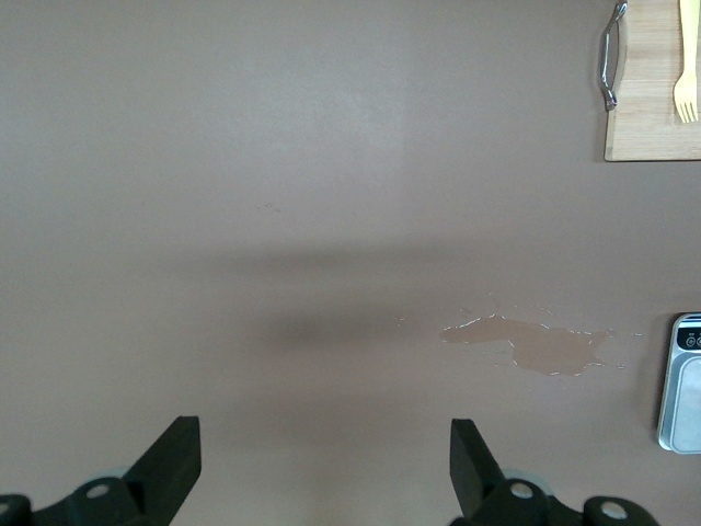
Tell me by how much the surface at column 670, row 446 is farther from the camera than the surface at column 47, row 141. about 0.095 metres
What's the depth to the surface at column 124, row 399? about 0.568 metres
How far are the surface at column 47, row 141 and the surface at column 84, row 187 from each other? about 0.064 metres
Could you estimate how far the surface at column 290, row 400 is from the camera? about 0.578 metres
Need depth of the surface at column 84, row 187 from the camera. about 0.505 metres
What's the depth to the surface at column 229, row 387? about 0.570 metres
